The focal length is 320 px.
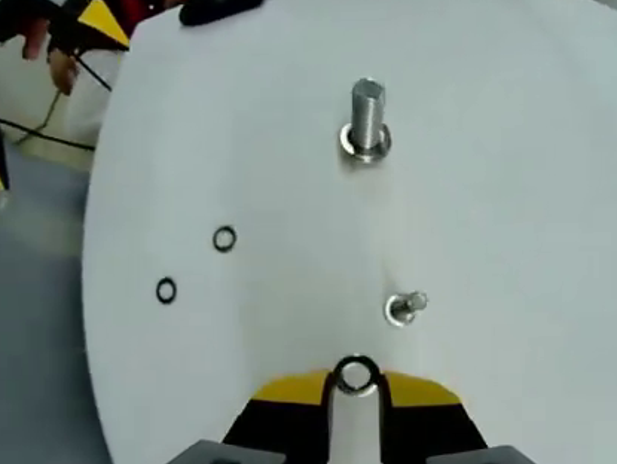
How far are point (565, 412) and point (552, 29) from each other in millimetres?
450

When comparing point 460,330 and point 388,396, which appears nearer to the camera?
point 388,396

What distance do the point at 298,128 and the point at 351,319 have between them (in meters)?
0.15

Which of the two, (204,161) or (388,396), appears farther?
(204,161)

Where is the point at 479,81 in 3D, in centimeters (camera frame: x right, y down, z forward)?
(15.4, -14.2, 23.6)

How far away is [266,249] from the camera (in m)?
0.21

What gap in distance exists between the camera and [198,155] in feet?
0.79

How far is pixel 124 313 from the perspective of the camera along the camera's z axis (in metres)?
0.21

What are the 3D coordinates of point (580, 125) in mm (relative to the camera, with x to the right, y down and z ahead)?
(263, -108, 210)

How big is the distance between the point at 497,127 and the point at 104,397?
0.39 meters

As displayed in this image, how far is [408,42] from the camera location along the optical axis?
0.26 m

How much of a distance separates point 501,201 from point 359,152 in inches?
4.35

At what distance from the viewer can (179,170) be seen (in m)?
0.24

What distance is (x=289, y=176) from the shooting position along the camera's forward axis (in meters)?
0.22

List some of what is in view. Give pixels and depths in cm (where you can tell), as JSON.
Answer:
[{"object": "small bolt", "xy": [405, 305]}, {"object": "large bolt", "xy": [364, 119], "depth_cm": 17.6}, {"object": "washer", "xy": [357, 359]}]

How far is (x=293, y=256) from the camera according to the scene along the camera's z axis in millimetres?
204

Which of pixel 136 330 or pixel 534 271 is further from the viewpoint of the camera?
pixel 136 330

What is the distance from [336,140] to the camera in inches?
8.99
